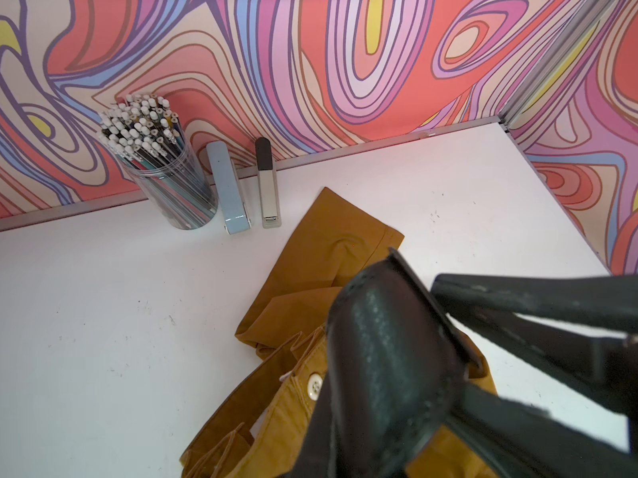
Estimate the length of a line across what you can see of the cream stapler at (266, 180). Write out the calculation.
Real span ≈ 15.6 cm
Edges: (262, 137), (272, 227)
Apparent span = √((272 - 262)² + (227 - 137)²) = 91 px
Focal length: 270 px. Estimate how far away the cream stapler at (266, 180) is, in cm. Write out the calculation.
Distance from the camera = focal length · real span / apparent span = 270 · 15.6 / 91 = 46.3 cm
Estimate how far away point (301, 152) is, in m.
0.580
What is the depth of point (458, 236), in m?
0.544
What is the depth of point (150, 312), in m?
0.400
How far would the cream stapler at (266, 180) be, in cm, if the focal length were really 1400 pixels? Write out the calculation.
Distance from the camera = focal length · real span / apparent span = 1400 · 15.6 / 91 = 240.0 cm
